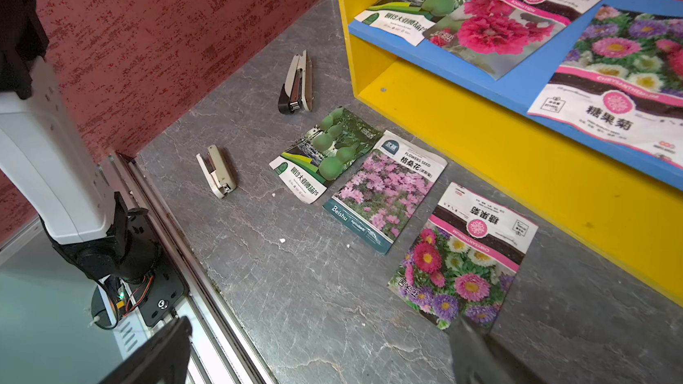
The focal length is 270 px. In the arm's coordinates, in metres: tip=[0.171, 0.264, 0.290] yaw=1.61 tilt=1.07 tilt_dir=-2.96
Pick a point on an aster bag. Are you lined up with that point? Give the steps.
Aster bag: at (454, 276)
Spot straight below the gripper: (375, 364)
Offset right in the picture ~ 0.107 m
Offset up in the picture ~ 0.087 m
Picture right, in the arm's axes = (cos(yaw), sin(yaw)) = (cos(1.61), sin(1.61)) = (-0.039, 0.999)
Picture up, in the arm's axes = (-sin(yaw), cos(yaw)) = (-0.999, -0.039)
Move = offset right * picture right + offset up * picture up = 0.107 * (-0.039, 0.999) + 0.087 * (-0.999, -0.039) = (-0.091, 0.104) m
New position = tip + move = (0.171, 0.264) + (-0.091, 0.104) = (0.080, 0.368) m
Distance to move = sqrt((-0.091)**2 + 0.104**2) = 0.138 m
Lined up (within 0.02 m)? 0.138 >= 0.02, so no
